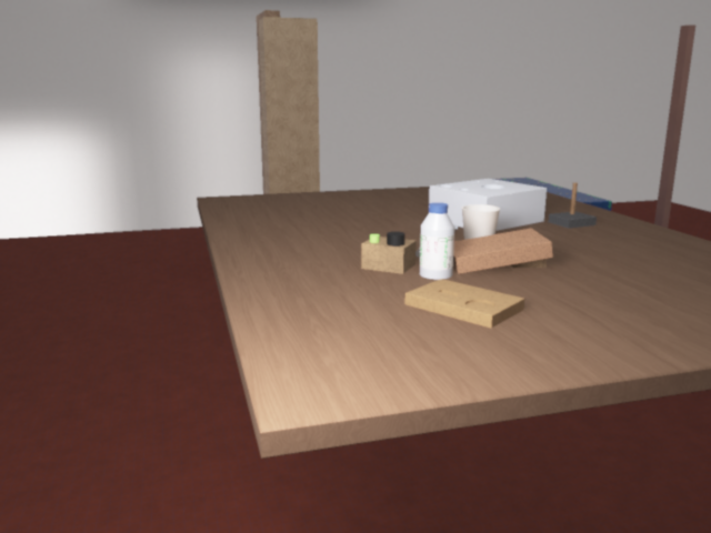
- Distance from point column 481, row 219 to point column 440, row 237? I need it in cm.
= 17.0
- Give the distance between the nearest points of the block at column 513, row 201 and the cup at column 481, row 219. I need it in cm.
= 11.6
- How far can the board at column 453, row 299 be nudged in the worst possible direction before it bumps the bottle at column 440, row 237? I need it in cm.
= 5.2
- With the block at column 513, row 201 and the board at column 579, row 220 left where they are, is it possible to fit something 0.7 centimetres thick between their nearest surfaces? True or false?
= true
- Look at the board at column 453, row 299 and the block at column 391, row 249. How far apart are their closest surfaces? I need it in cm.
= 9.5
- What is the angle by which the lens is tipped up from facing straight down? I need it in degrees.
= 74
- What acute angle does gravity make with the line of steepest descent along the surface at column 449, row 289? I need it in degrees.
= 89
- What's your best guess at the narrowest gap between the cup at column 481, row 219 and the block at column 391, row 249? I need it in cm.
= 12.5
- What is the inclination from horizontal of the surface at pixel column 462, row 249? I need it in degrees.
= 9
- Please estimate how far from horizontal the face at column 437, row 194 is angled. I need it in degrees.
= 90
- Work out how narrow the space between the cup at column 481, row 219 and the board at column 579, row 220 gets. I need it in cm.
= 26.5
